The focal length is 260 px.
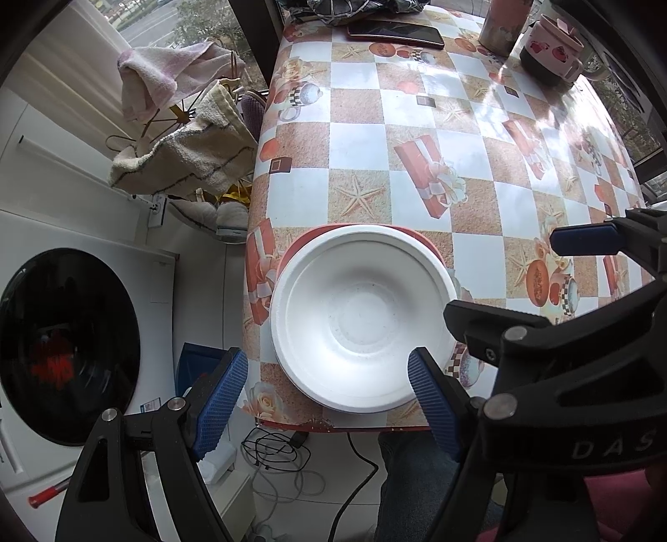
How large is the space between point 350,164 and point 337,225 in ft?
0.229

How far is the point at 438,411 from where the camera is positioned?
0.074 metres

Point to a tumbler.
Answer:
(505, 25)

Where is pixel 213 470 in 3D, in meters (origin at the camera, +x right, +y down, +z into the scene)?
(-0.372, 0.607, 0.613)

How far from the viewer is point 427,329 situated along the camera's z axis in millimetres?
193

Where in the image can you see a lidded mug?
(550,45)

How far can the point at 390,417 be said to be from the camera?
217mm

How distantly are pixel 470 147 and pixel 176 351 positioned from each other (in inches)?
39.86

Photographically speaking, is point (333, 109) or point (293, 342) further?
point (333, 109)

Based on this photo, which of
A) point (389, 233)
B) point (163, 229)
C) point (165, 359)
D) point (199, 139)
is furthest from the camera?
point (163, 229)

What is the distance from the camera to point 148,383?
63.1cm

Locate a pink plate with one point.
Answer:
(433,249)

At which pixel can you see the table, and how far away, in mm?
[417, 124], 241 mm

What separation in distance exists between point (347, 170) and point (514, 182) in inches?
7.78

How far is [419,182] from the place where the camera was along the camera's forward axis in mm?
236

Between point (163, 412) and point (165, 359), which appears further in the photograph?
point (165, 359)

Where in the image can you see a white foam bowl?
(358, 316)

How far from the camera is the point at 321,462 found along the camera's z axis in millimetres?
731

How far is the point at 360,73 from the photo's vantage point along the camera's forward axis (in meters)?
0.253

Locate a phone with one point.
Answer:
[396, 32]

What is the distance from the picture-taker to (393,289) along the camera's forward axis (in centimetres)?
20.7

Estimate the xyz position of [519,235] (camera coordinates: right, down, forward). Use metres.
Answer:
(0.209, -0.053, 0.219)

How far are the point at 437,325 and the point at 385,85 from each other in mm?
292
